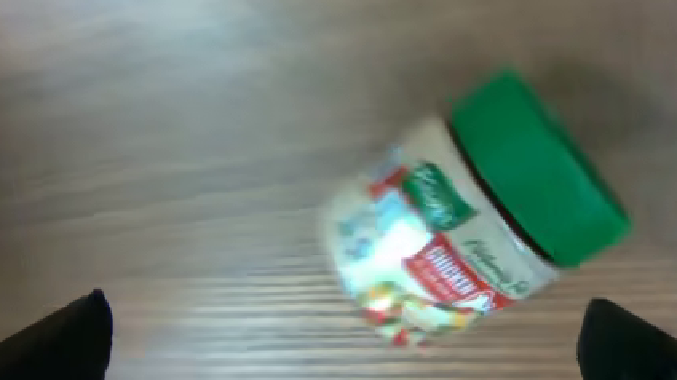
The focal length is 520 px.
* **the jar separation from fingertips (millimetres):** 62
